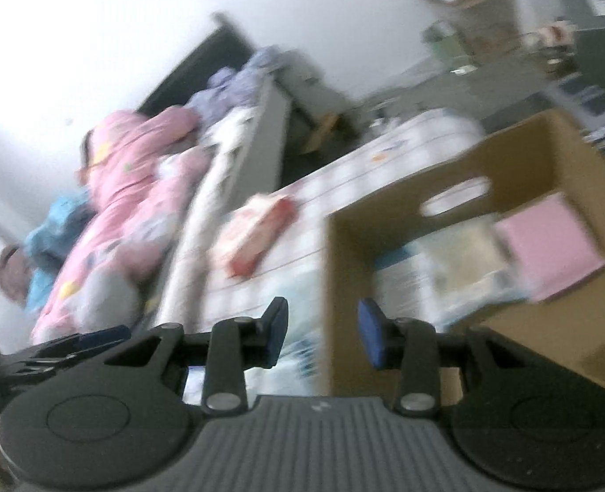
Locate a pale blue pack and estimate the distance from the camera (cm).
(298, 299), 46.2 centimeters
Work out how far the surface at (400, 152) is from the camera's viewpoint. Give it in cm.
50.8 centimeters
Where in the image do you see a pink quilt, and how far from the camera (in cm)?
(122, 206), 140.8 centimeters
